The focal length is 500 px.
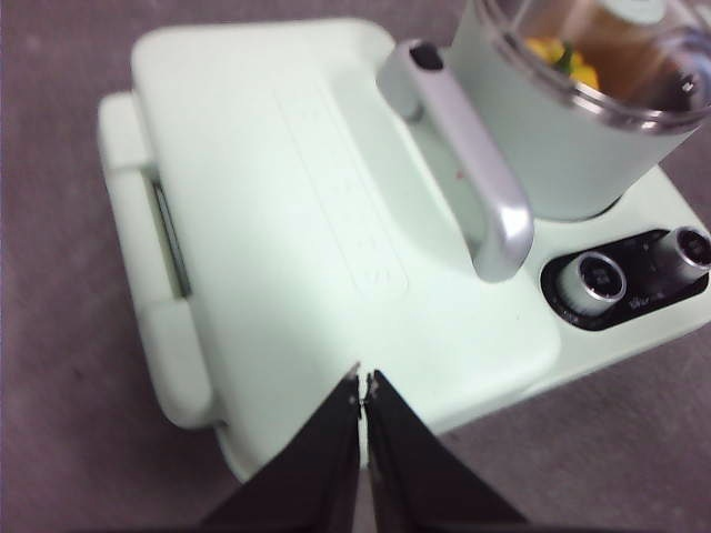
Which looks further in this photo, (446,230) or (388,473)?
(446,230)

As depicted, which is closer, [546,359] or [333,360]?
[333,360]

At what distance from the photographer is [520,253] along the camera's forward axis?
24.0 cm

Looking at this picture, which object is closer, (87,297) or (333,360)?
(333,360)

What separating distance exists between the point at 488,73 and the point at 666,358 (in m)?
0.24

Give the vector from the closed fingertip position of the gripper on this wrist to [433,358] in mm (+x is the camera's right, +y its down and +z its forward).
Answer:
(32, 14, 96)

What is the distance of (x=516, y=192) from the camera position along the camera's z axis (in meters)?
0.24

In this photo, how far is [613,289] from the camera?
291 millimetres

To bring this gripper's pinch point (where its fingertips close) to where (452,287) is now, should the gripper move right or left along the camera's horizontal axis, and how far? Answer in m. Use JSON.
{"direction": "right", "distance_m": 0.044}

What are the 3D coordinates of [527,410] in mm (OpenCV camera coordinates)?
(104, 91, 322)

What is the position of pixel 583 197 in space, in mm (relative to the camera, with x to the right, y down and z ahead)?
(136, -43, 315)

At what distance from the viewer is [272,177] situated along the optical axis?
0.26 metres

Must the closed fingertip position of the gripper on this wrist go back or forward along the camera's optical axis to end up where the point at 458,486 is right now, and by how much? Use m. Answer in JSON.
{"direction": "back", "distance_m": 0.058}

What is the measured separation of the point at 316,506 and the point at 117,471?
0.23 m

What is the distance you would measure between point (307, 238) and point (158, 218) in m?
0.08

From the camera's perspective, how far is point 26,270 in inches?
11.59

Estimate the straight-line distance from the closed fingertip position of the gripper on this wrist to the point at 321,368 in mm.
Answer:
85

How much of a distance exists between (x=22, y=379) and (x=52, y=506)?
0.224 ft

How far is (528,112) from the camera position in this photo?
27.7 centimetres

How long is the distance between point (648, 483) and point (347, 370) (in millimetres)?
229

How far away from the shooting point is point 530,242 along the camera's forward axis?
0.792 feet

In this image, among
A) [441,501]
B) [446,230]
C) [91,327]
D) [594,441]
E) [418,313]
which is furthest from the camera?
[594,441]

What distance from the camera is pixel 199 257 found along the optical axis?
0.753ft

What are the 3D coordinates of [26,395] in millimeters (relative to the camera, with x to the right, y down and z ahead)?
(-176, 67, 263)

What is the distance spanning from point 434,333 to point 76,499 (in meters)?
0.19

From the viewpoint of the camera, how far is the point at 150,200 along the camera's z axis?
0.834ft

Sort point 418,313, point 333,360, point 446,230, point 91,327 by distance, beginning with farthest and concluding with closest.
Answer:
point 91,327, point 446,230, point 418,313, point 333,360
